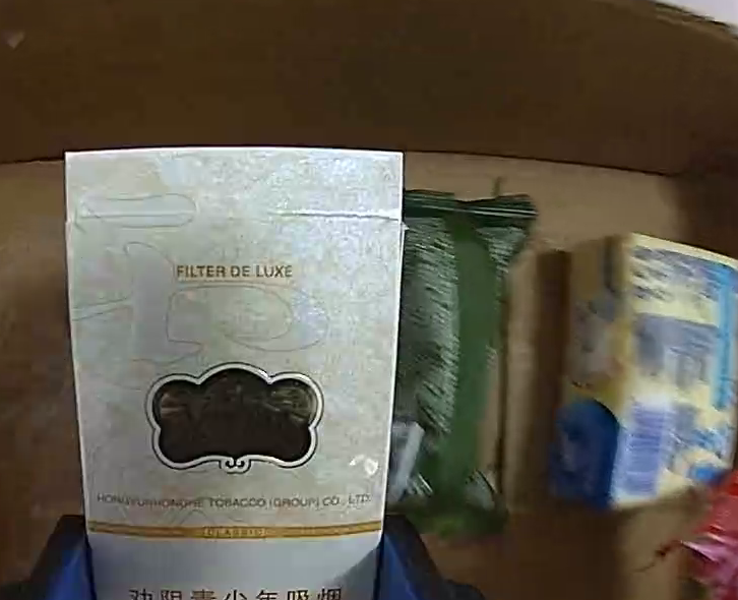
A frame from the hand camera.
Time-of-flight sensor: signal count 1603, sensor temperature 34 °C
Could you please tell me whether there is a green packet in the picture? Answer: Yes, there is.
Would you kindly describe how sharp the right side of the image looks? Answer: Rather blurry.
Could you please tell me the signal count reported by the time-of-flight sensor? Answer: The time-of-flight sensor reports a signal count of 1603.
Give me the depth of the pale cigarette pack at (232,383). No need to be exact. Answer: 0.10 metres
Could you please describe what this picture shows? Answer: A gripper holds a pale cigarette pack above a brown surface, with a green packet, a yellow and blue box and part of a shiny red item nearby.
